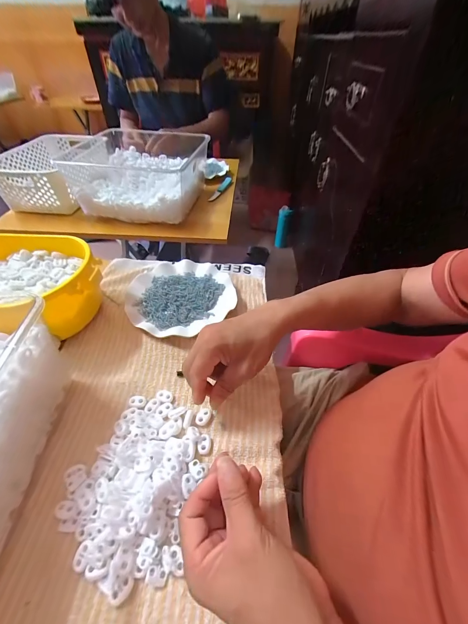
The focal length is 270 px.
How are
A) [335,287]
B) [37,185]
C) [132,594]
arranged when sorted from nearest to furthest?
1. [132,594]
2. [335,287]
3. [37,185]

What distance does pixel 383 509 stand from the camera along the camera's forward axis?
214 mm

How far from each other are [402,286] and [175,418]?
350 mm

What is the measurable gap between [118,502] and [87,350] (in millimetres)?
233

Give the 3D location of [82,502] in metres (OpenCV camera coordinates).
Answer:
(-0.148, 0.185, 0.261)

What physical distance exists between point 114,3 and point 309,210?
94.3cm

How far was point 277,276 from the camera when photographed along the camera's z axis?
5.457 feet

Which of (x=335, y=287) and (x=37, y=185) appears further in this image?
(x=37, y=185)

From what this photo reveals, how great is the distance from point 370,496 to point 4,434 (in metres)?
0.320

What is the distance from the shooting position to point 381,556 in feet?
0.661

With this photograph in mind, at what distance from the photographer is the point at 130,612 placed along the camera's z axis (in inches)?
8.80

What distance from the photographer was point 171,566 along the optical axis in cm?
23.7

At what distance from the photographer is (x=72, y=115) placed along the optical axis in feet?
6.194

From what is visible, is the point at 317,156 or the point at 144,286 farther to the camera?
the point at 317,156

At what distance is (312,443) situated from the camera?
1.019ft

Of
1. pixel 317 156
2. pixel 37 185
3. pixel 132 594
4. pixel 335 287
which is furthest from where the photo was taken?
pixel 317 156

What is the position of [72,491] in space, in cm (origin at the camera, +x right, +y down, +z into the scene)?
(-16.6, 18.5, 27.5)

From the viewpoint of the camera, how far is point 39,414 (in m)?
0.289

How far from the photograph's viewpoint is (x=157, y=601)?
0.229 metres

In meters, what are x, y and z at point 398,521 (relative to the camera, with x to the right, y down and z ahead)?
(0.125, 0.159, 0.203)

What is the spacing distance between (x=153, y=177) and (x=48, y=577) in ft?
2.593

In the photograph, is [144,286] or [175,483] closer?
[175,483]

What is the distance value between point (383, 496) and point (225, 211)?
0.737 meters
